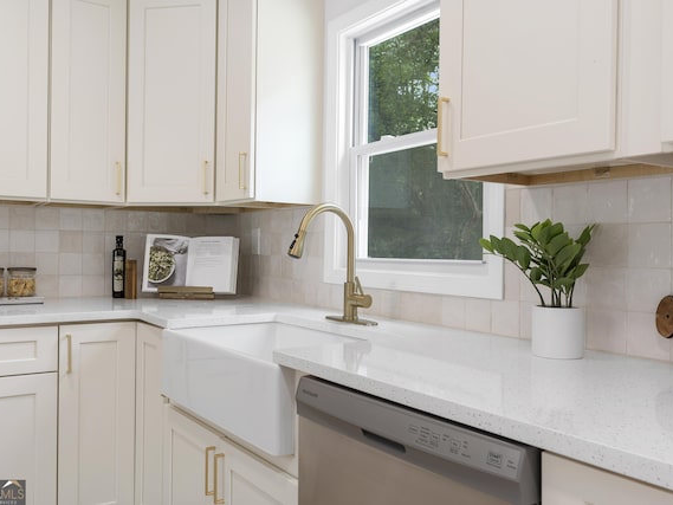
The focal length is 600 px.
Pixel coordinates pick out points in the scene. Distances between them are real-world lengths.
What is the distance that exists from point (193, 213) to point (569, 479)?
2719 millimetres

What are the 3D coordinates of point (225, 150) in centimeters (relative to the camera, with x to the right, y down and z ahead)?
(-47, -43, 256)

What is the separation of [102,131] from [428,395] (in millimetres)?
2136

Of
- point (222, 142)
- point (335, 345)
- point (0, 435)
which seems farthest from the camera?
point (222, 142)

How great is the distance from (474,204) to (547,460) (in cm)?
120

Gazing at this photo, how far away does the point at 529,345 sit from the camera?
62.4 inches

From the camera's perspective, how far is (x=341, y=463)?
123 cm

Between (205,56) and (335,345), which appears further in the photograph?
(205,56)

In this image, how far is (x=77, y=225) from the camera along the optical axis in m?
2.92

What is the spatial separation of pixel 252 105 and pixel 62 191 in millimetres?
900

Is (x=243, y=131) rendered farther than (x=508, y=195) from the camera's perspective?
Yes

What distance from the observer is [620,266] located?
1.47 meters

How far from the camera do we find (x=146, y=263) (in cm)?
288

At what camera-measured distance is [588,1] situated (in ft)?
3.80

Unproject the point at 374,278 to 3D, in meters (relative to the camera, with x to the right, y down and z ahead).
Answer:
(0.14, 0.10, 2.25)

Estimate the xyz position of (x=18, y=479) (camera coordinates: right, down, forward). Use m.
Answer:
(-1.18, 0.84, 2.21)

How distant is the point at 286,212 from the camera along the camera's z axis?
2779 millimetres

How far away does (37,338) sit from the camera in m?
2.21

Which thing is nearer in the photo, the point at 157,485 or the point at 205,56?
the point at 157,485

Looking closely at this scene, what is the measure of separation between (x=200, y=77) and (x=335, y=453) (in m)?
1.90

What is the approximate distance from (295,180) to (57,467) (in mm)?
1451

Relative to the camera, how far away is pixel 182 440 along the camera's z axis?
77.0 inches

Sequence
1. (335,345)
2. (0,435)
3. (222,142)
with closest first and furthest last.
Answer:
(335,345), (0,435), (222,142)
